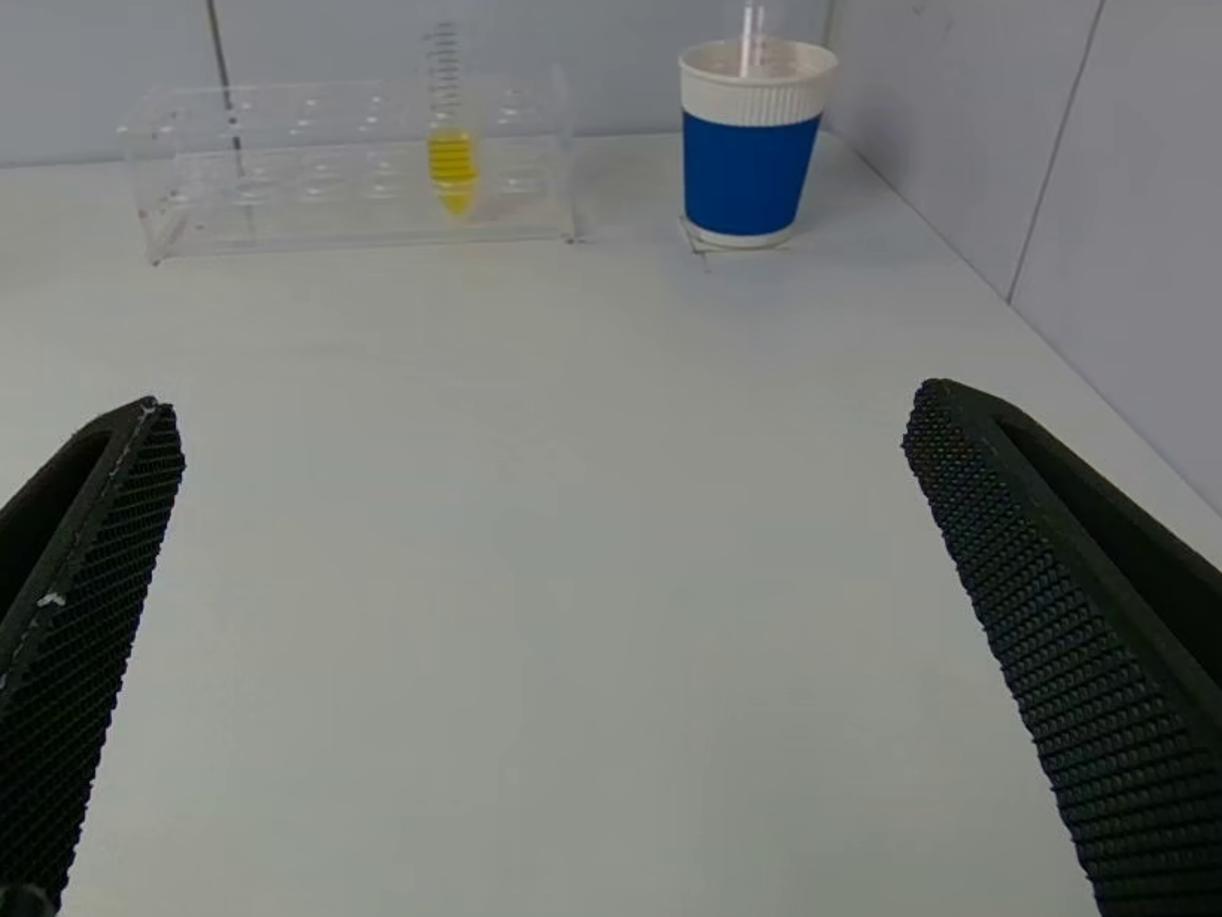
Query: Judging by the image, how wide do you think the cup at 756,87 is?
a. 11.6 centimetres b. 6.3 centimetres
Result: b
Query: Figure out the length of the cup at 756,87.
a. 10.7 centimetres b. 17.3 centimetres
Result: a
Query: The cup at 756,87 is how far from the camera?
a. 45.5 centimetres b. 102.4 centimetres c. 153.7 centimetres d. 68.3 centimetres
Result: a
